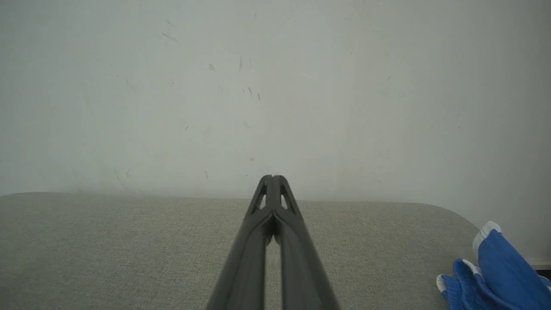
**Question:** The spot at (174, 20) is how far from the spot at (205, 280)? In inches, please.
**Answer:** 18.3 in

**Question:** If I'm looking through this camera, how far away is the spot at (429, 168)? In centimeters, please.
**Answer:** 50.0 cm

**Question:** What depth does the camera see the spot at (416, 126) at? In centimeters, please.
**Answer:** 46.5 cm

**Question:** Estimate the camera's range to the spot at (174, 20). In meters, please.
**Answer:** 0.413 m

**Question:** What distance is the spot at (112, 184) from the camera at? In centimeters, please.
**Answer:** 62.3 cm

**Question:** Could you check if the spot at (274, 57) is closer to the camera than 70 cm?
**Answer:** yes

